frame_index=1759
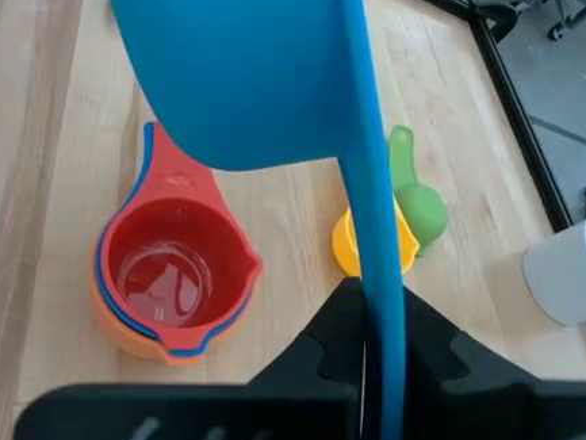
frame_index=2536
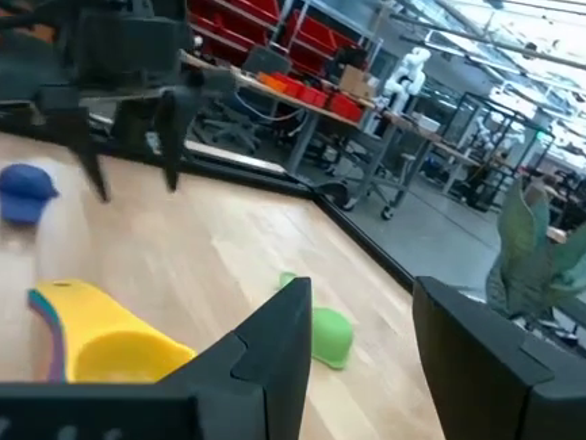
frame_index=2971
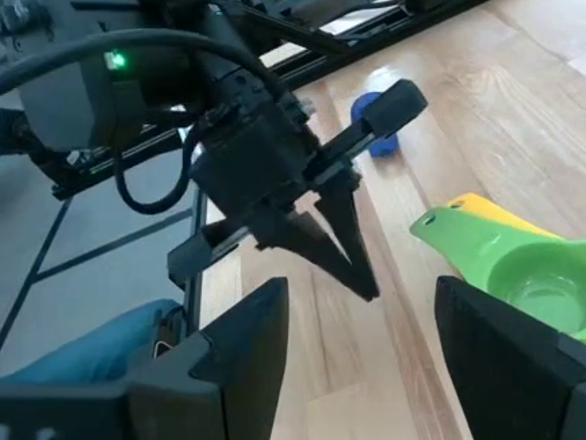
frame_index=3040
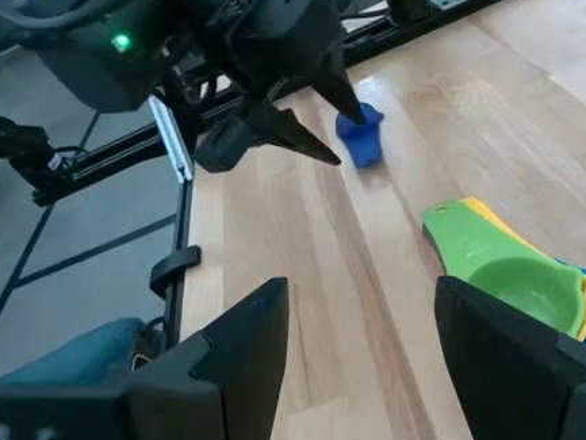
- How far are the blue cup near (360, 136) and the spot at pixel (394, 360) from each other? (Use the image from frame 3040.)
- That's roughly 26.9 cm.
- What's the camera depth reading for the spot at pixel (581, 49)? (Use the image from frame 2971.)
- Close to 43.1 cm.
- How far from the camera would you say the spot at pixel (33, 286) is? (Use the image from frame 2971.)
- The spot at pixel (33, 286) sits about 244.9 cm away.
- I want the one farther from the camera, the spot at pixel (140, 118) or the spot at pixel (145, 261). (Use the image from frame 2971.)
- The spot at pixel (145, 261) is the more distant one.
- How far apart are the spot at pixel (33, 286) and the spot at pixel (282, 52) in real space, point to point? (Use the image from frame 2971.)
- I get 228.7 cm.
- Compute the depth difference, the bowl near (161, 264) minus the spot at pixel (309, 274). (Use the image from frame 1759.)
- Roughly -6.0 cm.
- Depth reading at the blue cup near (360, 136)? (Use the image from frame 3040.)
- Roughly 48.7 cm from the viewpoint.
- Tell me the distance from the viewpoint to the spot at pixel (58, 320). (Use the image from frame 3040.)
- Roughly 204.9 cm.
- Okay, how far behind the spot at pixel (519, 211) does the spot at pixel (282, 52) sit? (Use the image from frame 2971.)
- I'd say 41.6 cm.
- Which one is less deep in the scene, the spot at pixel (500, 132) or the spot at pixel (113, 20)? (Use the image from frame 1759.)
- It's the spot at pixel (113, 20).
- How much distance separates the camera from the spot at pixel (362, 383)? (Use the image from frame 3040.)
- About 29.7 cm.
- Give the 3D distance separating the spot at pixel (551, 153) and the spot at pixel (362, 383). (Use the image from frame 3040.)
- I get 25.3 cm.
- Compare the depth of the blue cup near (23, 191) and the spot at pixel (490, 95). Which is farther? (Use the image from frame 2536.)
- I think the spot at pixel (490, 95).
